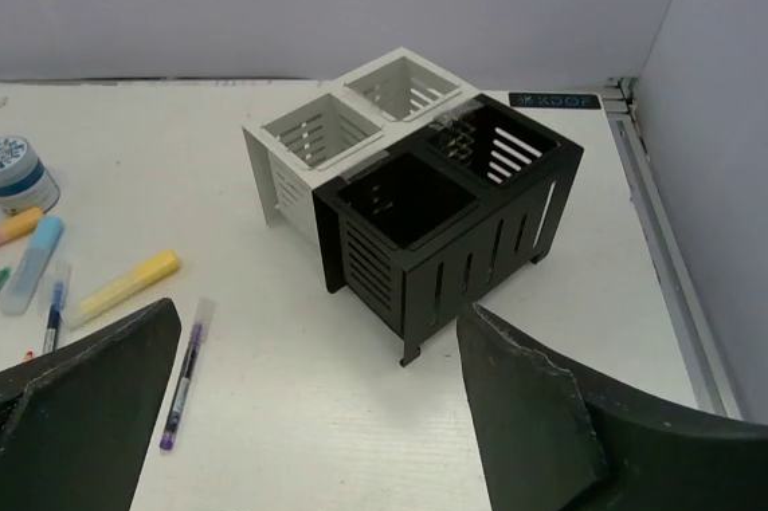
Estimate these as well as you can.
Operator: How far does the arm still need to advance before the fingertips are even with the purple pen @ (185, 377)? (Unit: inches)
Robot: 4.7 in.
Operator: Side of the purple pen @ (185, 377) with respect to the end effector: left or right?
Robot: Left.
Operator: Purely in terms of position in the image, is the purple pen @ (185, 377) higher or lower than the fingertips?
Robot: Lower.
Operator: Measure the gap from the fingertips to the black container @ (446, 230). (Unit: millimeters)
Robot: 232 mm.
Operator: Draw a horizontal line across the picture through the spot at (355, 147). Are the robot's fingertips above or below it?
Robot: Below.
